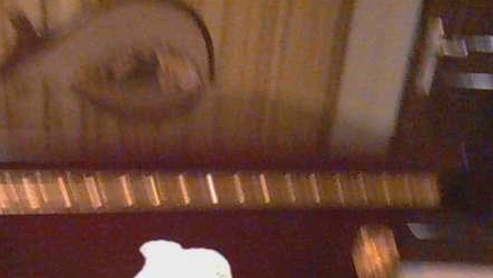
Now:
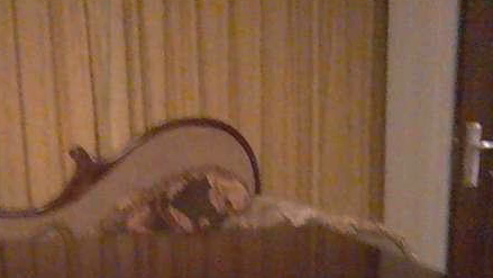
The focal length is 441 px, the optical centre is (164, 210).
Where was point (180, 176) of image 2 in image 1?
[128, 53]
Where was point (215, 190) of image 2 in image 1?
[164, 72]
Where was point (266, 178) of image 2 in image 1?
[223, 73]
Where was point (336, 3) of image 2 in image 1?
out of view
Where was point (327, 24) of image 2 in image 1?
out of view
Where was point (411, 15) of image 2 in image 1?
out of view
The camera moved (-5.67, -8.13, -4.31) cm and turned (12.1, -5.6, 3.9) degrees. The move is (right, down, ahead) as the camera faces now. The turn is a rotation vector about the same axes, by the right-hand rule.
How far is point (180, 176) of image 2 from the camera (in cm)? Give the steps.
In image 1: (128, 53)
Lens distortion: small
Corrected for the turn = (128, 53) rotated by (-12.1, 5.6, -3.9) degrees = (165, 154)
Disparity in y = 154 − 176 = -22 px
Pixels from centre = 154 − 210 = -56 px
Depth = (focal length × move down − pixels from centre × move ahead) ÷ disparity = (441 × (-8.13) − (-56) × (-4.31)) ÷ (-22) = (-3585.33 − 241.36) ÷ (-22) = -3826.69 ÷ (-22) = 173.9 cm
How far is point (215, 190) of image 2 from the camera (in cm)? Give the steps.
In image 1: (164, 72)
Lens distortion: small
Corrected for the turn = (164, 72) rotated by (-12.1, 5.6, -3.9) degrees = (201, 168)
Disparity in y = 168 − 190 = -22 px
Pixels from centre = 168 − 210 = -42 px
Depth = (focal length × move down − pixels from centre × move ahead) ÷ disparity = (441 × (-8.13) − (-42) × (-4.31)) ÷ (-22) = (-3585.33 − 181.02) ÷ (-22) = -3766.35 ÷ (-22) = 171.2 cm
